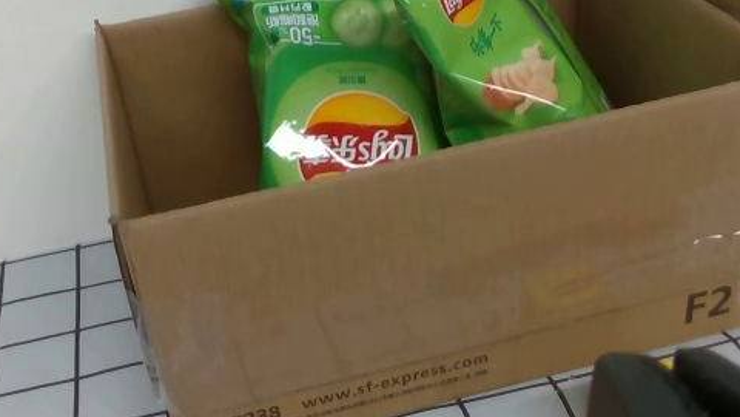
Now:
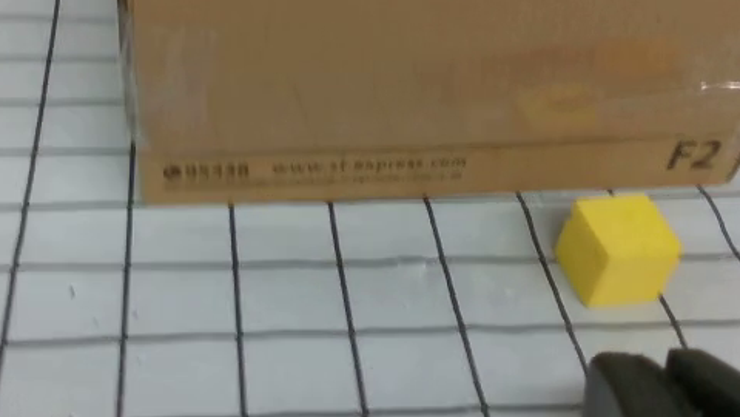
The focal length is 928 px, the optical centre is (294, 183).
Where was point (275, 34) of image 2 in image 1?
[275, 287]
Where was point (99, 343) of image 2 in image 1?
out of view
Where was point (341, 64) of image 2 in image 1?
[343, 298]
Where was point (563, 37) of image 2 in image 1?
[546, 230]
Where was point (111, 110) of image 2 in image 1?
[142, 371]
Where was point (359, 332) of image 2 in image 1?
out of view
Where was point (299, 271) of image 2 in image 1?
out of view
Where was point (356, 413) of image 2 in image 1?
out of view
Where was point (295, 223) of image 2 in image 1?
out of view
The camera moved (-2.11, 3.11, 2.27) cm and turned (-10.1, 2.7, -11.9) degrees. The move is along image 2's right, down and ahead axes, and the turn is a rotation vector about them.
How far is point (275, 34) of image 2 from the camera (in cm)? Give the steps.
Match in image 1: (275, 287)
Lens distortion: small
With the camera's turn undone = (275, 287) rotated by (10.1, -2.7, 11.9) degrees = (227, 113)
Shift in y = 113 − 34 = 79 px
Pixels from centre = 113 − 183 = -70 px
Depth = (focal length × move down − pixels from centre × move ahead) / shift = (928 × 3.11 − (-70) × 2.27) / 79 = (2886.08 − (-158.9)) / 79 = 3044.98 / 79 = 38.5 cm
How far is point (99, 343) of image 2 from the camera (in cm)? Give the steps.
Match in image 1: out of view, so can't triangulate
Depth ≈ 40.0 cm
